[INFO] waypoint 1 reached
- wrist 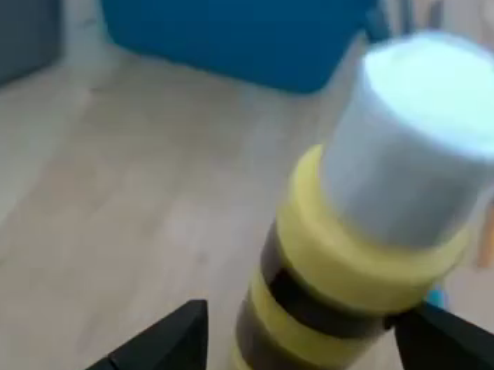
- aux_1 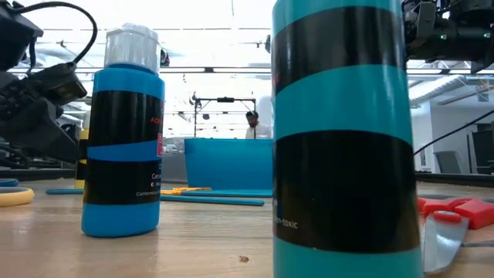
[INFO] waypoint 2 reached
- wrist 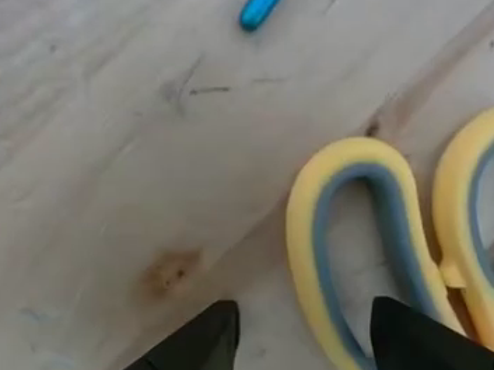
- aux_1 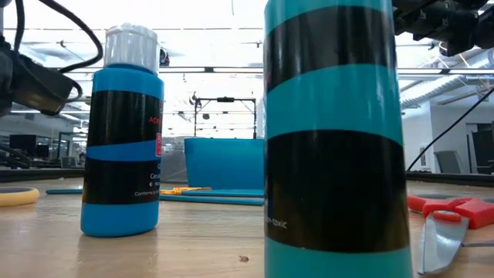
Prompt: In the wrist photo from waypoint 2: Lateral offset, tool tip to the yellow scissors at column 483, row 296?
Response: 4.4 centimeters right.

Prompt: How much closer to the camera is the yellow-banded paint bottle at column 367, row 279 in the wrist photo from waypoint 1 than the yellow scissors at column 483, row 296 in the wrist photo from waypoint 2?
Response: 3.0 centimeters.

